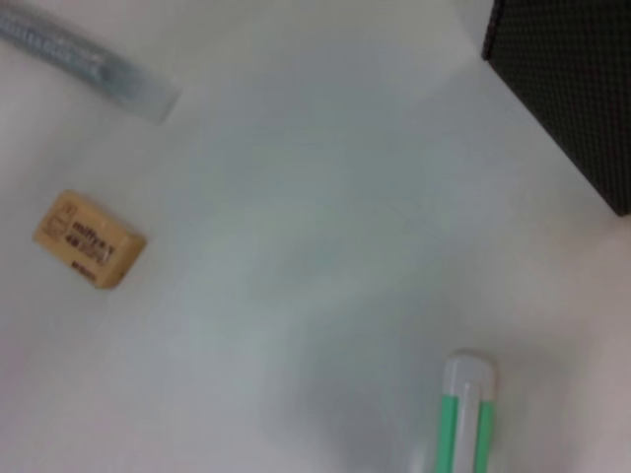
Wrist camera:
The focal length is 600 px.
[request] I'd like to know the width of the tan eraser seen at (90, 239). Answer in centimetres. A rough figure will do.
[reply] Probably around 2 centimetres.
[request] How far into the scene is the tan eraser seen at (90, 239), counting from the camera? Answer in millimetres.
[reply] It's about 205 millimetres away.
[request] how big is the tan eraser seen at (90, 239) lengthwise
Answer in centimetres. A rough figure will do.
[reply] About 3 centimetres.
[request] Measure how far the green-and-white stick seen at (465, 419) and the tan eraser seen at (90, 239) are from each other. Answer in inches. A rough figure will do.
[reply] They're about 5 inches apart.
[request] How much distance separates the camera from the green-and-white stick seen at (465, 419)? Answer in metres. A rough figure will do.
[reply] About 0.18 metres from the camera.
